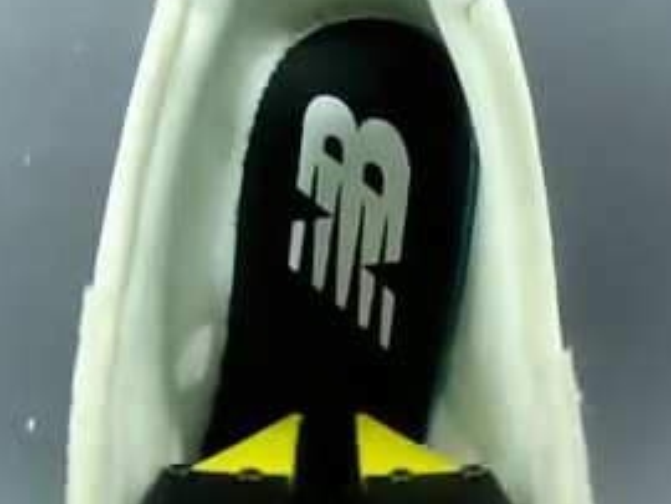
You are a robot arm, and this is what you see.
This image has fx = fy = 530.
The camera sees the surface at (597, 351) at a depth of sixteen centimetres.
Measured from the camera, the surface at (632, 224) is sixteen centimetres away.
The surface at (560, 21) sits sixteen centimetres from the camera.
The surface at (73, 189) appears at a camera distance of eighteen centimetres.
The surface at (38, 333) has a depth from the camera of eighteen centimetres.
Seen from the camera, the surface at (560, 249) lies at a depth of sixteen centimetres.
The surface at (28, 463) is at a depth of eighteen centimetres.
